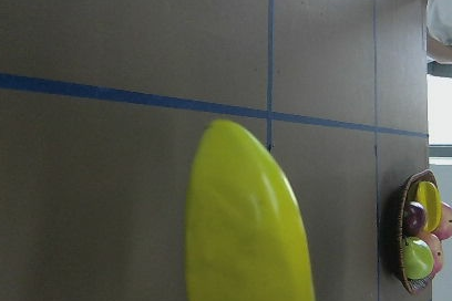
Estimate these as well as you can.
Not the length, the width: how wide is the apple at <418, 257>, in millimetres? ~53 mm.
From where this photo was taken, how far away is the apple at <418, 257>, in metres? ~0.928 m.
